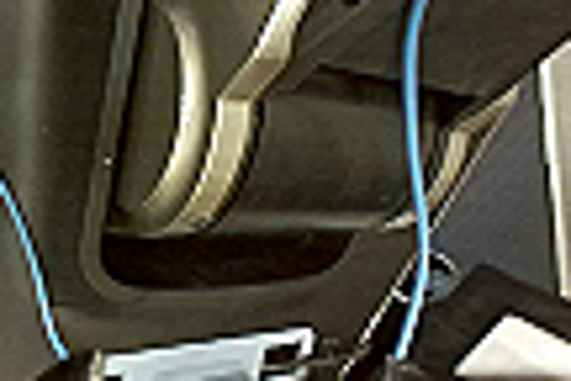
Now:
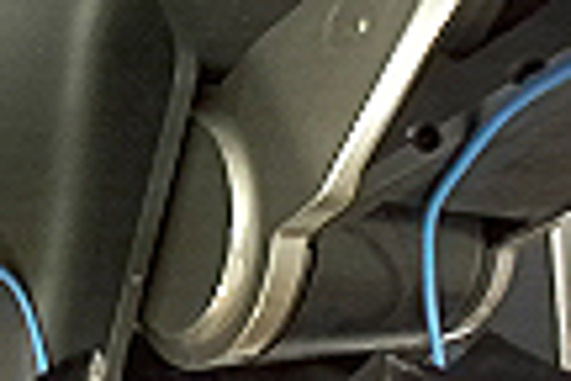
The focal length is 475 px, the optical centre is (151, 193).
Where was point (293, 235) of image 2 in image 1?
[238, 98]
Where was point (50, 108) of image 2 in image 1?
[15, 2]
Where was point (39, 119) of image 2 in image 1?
[5, 13]
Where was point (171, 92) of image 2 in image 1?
out of view
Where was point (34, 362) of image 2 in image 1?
[17, 247]
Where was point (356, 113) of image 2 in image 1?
out of view
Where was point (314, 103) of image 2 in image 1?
out of view
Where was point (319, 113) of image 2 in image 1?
out of view
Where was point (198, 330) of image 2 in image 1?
[161, 195]
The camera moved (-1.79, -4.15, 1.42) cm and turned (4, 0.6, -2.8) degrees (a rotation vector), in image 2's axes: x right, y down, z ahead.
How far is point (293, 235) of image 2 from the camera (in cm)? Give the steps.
Match in image 1: (238, 98)
Lens distortion: small
Without the rotation = (238, 98) rotated by (-4, -0.6, 2.8) degrees = (236, 136)
Disparity in y = 136 − 235 = -99 px
Pixels from centre = 136 − 193 = -57 px
Depth = (focal length × move down − pixels from centre × move ahead) ÷ disparity = (475 × (-4.15) − (-57) × 1.42) ÷ (-99) = (-1971.25 − (-80.94)) ÷ (-99) = -1890.31 ÷ (-99) = 19.1 cm
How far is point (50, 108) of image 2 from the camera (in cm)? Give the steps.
Match in image 1: (15, 2)
Lens distortion: small
Without the rotation = (15, 2) rotated by (-4, -0.6, 2.8) degrees = (22, 33)
Disparity in y = 33 − 108 = -75 px
Pixels from centre = 33 − 193 = -160 px
Depth = (focal length × move down − pixels from centre × move ahead) ÷ disparity = (475 × (-4.15) − (-160) × 1.42) ÷ (-75) = (-1971.25 − (-227.2)) ÷ (-75) = -1744.05 ÷ (-75) = 23.3 cm
